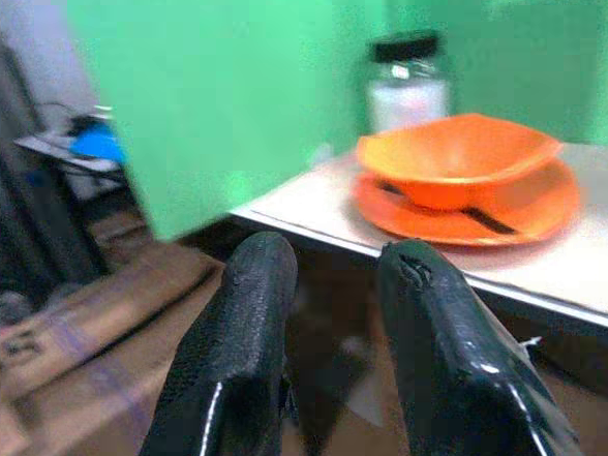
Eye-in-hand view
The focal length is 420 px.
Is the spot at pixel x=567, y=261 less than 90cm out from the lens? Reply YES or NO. YES
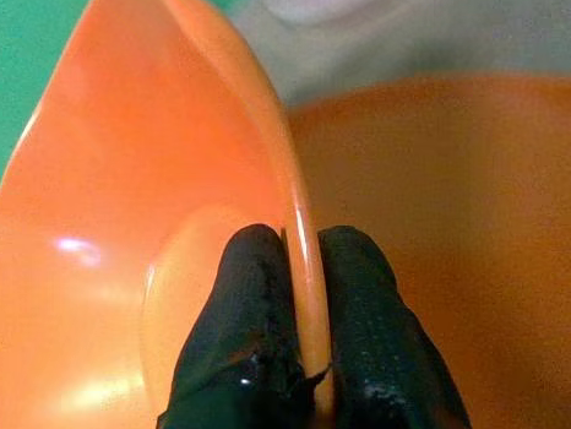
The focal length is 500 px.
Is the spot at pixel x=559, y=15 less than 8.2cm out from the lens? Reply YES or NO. NO
